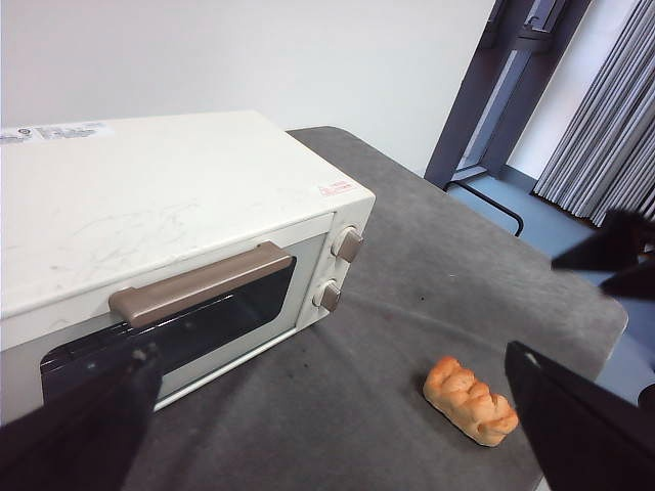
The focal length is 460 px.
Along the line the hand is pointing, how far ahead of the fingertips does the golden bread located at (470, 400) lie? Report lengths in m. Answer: 0.316 m.
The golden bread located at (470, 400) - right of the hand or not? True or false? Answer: True.
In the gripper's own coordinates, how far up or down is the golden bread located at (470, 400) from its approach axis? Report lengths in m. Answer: Down: 0.268 m.
